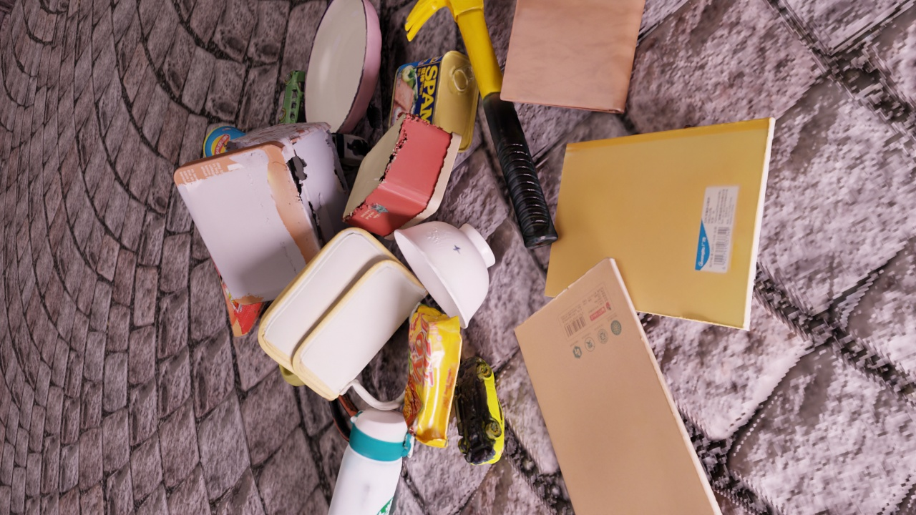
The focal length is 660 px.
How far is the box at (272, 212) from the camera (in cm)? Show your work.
Edge pixels: (204, 242), (344, 174)
Physical size across the line of sight ≈ 17.9 cm
Size in the image = √((344 - 204)² + (242 - 174)²) = 156 px
Distance from the camera = focal length × physical size / size in the image = 660 × 17.9 / 156 = 75.7 cm
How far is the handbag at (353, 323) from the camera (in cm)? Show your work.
Edge pixels: (388, 250), (289, 371)
Physical size across the line of sight ≈ 16.7 cm
Size in the image = √((388 - 289)² + (371 - 250)²) = 156 px
Distance from the camera = focal length × physical size / size in the image = 660 × 16.7 / 156 = 70.7 cm
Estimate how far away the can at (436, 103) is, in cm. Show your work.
Edge pixels: (459, 51), (459, 152)
Physical size across the line of sight ≈ 10.9 cm
Size in the image = 152 - 51 = 101 px
Distance from the camera = focal length × physical size / size in the image = 660 × 10.9 / 101 = 71.2 cm
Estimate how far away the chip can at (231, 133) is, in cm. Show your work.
Edge pixels: (204, 139), (303, 164)
Physical size across the line of sight ≈ 14.9 cm
Size in the image = √((303 - 204)² + (164 - 139)²) = 102 px
Distance from the camera = focal length × physical size / size in the image = 660 × 14.9 / 102 = 96.4 cm
